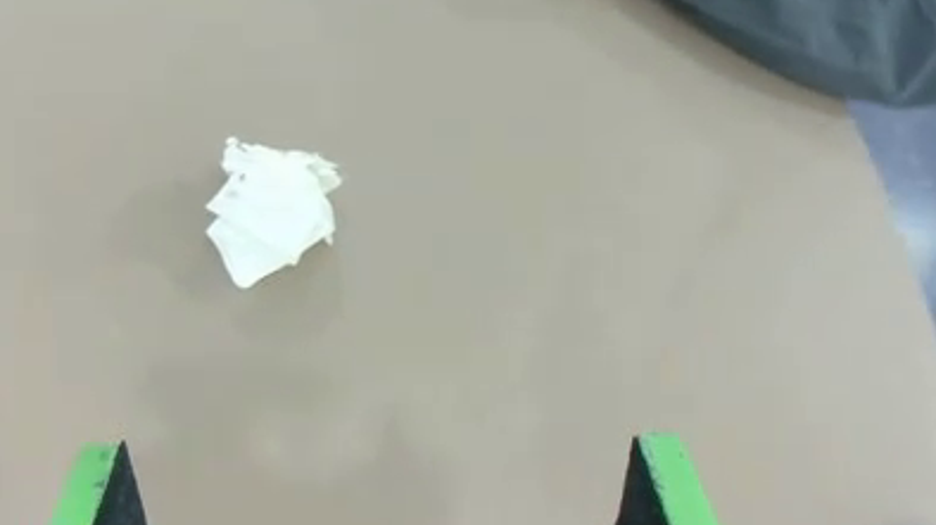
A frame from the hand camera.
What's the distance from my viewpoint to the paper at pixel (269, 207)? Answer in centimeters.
39.1 centimeters
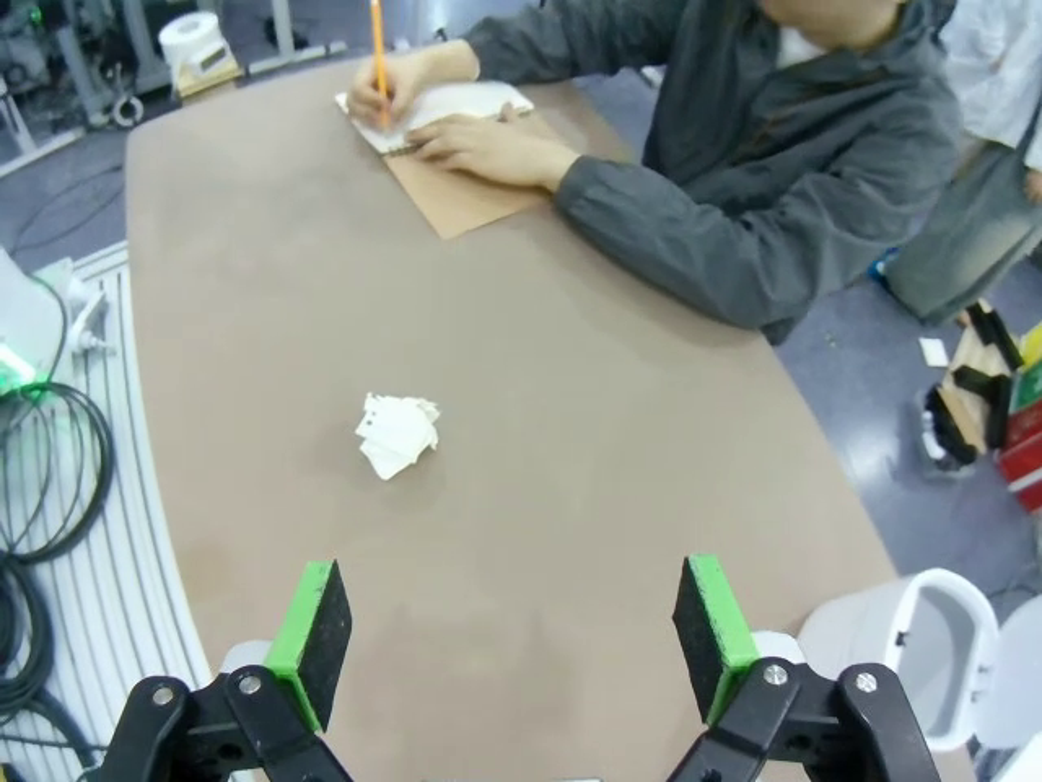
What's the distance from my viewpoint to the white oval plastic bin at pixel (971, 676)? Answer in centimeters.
32.6 centimeters
